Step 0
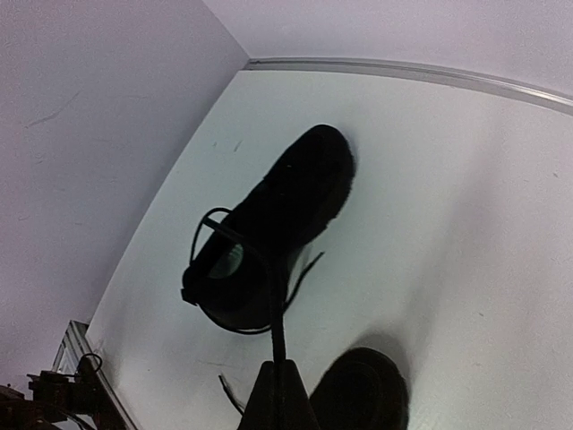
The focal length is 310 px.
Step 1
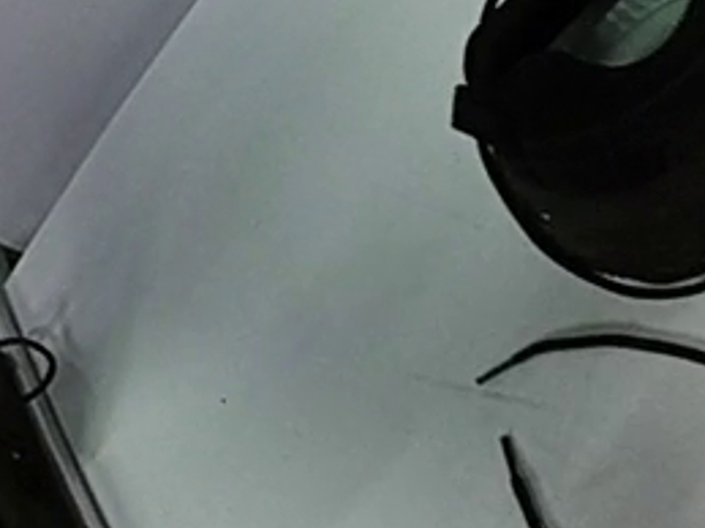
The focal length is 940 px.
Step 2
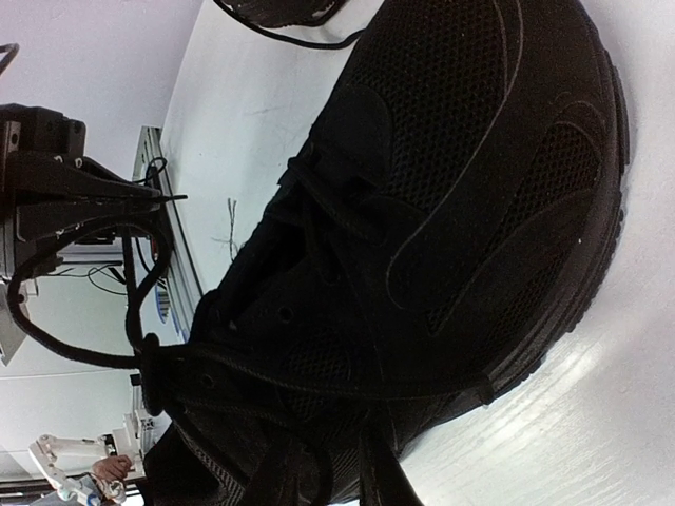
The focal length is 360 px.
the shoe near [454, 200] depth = 0.076 meters
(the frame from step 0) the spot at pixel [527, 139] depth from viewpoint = 0.289 meters
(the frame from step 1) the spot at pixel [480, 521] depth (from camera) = 0.357 meters
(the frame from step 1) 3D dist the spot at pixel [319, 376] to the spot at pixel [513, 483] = 0.115 meters
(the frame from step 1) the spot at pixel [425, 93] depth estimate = 0.441 meters
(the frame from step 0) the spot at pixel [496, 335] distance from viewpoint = 0.237 meters
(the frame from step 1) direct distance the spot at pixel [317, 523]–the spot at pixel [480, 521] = 0.084 meters
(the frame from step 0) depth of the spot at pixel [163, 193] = 0.602 meters
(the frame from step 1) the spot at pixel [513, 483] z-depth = 0.352 meters
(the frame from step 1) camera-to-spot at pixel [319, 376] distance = 0.431 meters
